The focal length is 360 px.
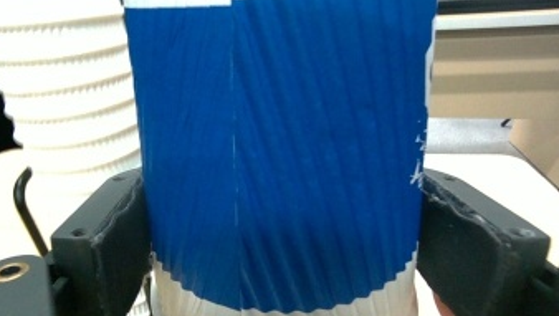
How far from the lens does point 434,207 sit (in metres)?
0.083

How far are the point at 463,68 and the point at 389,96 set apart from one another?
5.335 ft

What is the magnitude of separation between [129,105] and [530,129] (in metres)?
2.171

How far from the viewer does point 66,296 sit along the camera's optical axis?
0.196 ft

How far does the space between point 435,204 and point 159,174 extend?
6.0 cm

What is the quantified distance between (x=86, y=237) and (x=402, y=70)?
60 mm

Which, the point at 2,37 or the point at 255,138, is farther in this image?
the point at 2,37

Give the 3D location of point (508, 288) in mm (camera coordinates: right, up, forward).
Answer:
(42, -24, 68)

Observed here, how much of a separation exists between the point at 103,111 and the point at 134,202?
14.2 cm

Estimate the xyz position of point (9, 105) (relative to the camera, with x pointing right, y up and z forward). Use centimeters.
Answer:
(-15.1, 3.0, 18.9)

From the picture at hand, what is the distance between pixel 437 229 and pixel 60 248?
77 millimetres

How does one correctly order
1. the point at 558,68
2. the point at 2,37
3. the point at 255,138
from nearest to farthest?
1. the point at 255,138
2. the point at 2,37
3. the point at 558,68

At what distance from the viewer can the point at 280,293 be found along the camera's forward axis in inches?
2.46

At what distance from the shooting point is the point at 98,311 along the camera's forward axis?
0.206ft

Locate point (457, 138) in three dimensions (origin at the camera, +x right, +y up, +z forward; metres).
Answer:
(1.034, 0.114, 2.192)

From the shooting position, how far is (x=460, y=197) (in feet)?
0.261

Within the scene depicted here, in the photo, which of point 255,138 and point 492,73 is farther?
point 492,73

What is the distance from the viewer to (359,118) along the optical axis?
2.25 inches

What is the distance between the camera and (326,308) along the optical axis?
65 millimetres

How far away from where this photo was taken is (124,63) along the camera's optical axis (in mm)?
200

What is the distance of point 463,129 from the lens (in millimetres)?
2305

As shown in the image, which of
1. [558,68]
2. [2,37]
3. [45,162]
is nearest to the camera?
[2,37]

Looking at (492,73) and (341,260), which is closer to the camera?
(341,260)
